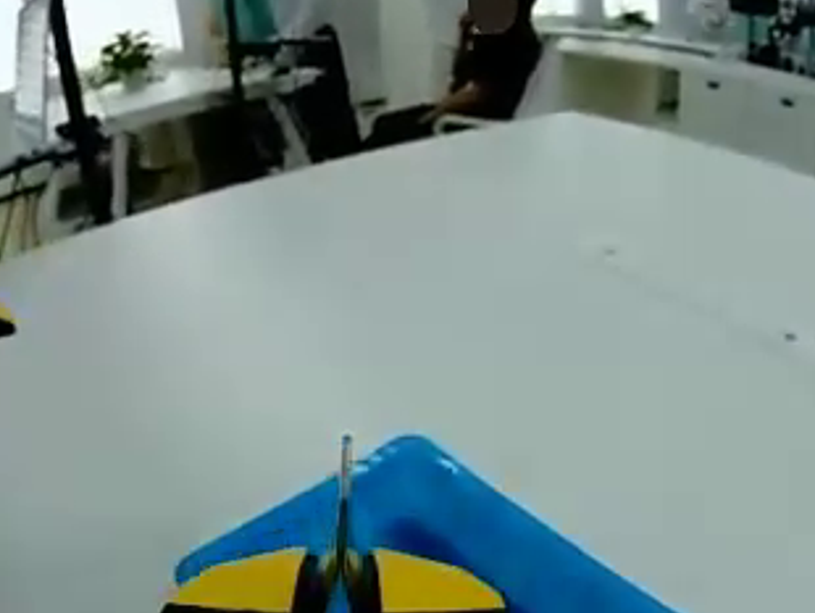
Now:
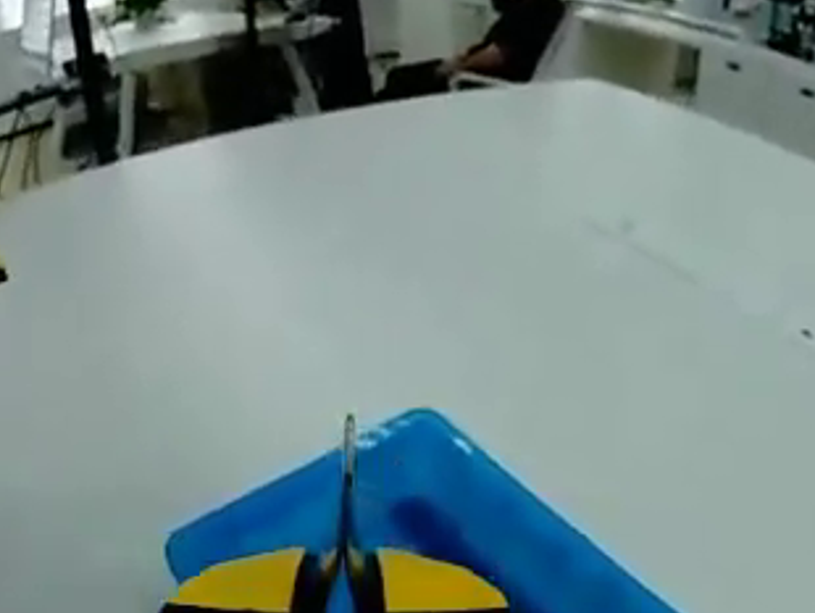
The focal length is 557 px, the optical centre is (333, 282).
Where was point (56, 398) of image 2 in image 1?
[65, 445]
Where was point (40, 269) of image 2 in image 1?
[45, 322]
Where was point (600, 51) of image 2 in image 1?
[580, 82]
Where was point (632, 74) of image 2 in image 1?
[613, 103]
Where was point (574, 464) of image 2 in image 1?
[563, 479]
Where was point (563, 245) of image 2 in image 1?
[547, 275]
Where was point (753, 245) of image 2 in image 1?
[734, 258]
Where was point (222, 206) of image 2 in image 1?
[216, 259]
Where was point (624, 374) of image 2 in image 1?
[609, 392]
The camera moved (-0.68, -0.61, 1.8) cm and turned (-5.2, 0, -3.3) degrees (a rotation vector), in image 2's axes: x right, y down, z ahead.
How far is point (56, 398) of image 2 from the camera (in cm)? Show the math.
Match in image 1: (65, 445)
Lens distortion: too large to triangulate
Depth by eye ≈ 31.8 cm
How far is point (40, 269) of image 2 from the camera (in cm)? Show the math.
Match in image 1: (45, 322)
Lens distortion: too large to triangulate
Depth by eye ≈ 45.8 cm
